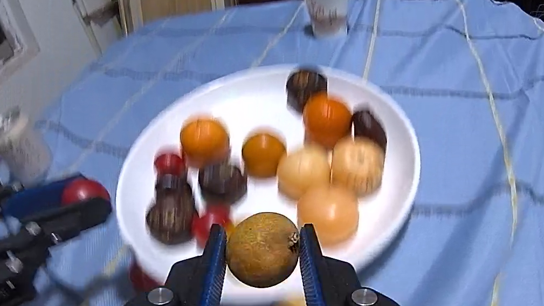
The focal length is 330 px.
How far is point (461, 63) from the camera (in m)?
0.370
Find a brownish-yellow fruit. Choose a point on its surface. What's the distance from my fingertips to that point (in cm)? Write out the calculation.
Where the fingertips would meet: at (266, 242), depth ≈ 12.9 cm
Brownish-yellow fruit: at (263, 250), depth ≈ 10.7 cm
Forward = object depth − fingertip depth = 10.7 − 12.9 = -2.2 cm
Right of the fingertips ≈ -0.1 cm
Down from the fingertips ≈ -0.3 cm
Straight-line distance = √(forward² + right² + down²) = √((-2.2)² + (-0.1)² + (-0.3)²) = 2.2 cm
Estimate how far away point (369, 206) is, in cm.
24.1
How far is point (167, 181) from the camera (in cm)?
26.8
